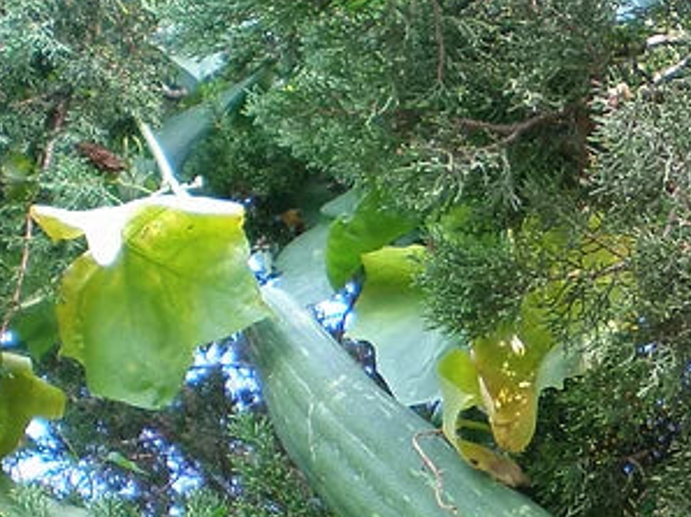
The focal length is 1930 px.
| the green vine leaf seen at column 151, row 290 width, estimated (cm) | 12.6 |
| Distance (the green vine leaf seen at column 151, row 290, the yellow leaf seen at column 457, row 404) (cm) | 19.7 |
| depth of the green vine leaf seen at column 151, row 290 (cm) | 109.3 |
